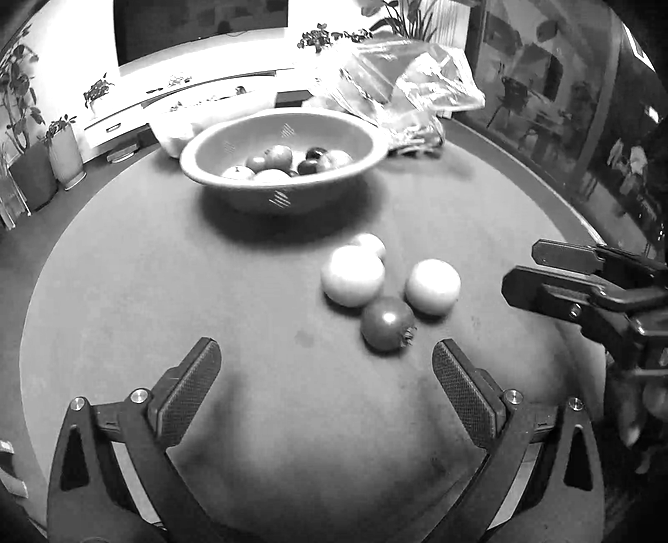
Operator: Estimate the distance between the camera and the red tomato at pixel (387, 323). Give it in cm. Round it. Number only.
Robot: 13
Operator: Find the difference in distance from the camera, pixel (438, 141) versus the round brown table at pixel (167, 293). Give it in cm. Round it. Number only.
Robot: 14
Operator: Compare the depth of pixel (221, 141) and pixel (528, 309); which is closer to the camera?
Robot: pixel (528, 309)
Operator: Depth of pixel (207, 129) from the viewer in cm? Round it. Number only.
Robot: 24
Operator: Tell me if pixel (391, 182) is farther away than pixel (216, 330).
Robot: Yes.
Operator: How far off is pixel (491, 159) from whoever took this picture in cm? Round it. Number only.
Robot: 154
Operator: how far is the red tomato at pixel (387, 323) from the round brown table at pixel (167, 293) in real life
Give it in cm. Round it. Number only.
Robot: 16
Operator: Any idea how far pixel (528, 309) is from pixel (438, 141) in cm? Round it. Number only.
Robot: 31
